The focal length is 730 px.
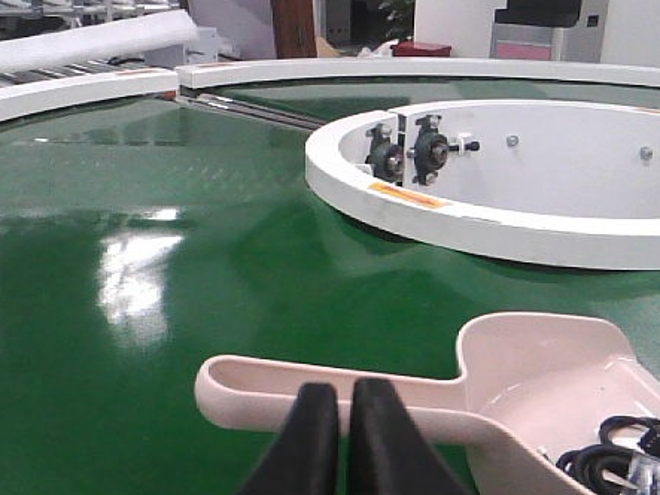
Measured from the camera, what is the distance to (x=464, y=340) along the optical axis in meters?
0.385

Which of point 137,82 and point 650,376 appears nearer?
point 650,376

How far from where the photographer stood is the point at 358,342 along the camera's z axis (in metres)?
0.498

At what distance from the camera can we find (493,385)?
1.393 feet

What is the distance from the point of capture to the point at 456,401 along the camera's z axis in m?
0.324

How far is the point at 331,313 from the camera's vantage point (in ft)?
1.766

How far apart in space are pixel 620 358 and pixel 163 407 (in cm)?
28.5

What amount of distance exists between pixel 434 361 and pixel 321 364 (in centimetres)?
7.3

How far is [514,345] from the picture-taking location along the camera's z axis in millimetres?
430

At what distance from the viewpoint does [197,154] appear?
3.134 feet

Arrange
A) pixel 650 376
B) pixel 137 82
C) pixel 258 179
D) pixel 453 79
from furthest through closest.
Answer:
pixel 453 79 → pixel 137 82 → pixel 258 179 → pixel 650 376

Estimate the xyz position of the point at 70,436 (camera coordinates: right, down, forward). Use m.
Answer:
(-0.137, 0.100, 0.397)

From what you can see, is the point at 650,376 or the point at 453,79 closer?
the point at 650,376

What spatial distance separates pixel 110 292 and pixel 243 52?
165.6 cm

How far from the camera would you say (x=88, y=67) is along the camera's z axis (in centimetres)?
170.7

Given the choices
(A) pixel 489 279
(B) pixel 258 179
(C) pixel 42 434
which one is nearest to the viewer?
(C) pixel 42 434

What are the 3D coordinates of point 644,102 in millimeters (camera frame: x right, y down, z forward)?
(603, -279, 1405)

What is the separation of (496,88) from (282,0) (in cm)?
70.7

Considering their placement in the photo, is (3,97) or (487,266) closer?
(487,266)

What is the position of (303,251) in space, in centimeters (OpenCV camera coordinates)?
(-2.4, 0.3, 64.6)

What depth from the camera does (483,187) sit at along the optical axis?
1148 mm

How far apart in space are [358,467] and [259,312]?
17.13 inches

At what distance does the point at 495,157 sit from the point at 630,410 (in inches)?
29.90
